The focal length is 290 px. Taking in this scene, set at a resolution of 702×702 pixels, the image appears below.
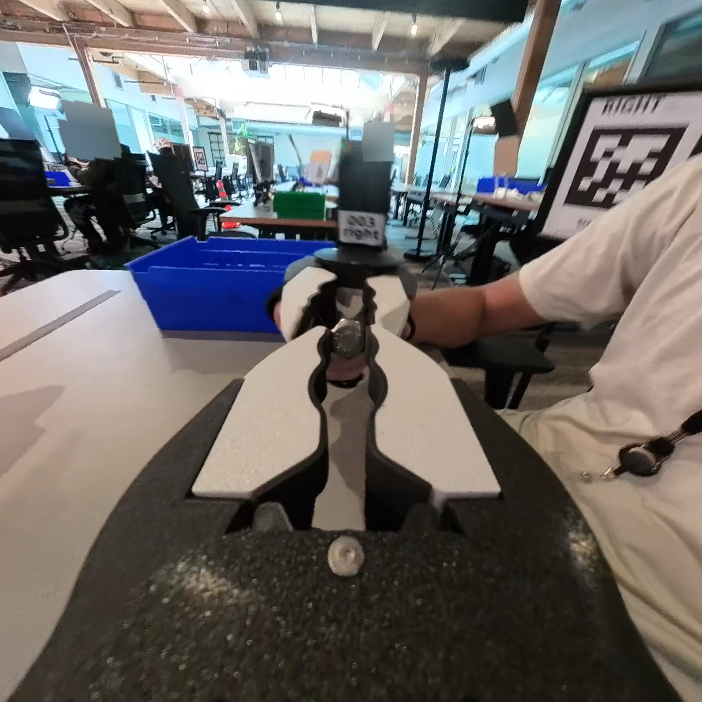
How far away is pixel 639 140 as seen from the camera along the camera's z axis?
0.590 meters

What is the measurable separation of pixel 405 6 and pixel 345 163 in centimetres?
452.9

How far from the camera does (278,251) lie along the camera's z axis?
59.6cm

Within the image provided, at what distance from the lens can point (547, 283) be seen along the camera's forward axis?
402mm

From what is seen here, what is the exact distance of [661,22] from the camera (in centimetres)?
290.0

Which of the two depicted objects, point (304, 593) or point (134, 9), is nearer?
point (304, 593)

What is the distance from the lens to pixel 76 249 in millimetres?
3358

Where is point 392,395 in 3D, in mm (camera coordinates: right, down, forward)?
(12, 13, 88)

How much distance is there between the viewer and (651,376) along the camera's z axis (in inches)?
12.27

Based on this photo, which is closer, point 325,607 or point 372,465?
point 325,607

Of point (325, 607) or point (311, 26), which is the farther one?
point (311, 26)

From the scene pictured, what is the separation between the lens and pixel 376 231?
0.855 feet

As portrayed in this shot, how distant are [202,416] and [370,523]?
0.189 m

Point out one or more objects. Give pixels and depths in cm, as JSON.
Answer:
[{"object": "blue plastic bin", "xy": [212, 289], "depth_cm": 41.9}, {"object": "white table", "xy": [95, 380], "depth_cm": 34.8}, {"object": "steel bolt", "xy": [344, 340], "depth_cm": 13.0}]

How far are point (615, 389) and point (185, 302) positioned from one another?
1.881ft

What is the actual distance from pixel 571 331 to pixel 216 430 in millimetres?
2782

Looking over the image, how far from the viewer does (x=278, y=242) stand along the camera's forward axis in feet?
1.927

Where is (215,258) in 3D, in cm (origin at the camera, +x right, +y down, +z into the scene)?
(-27.0, -18.4, 58.5)
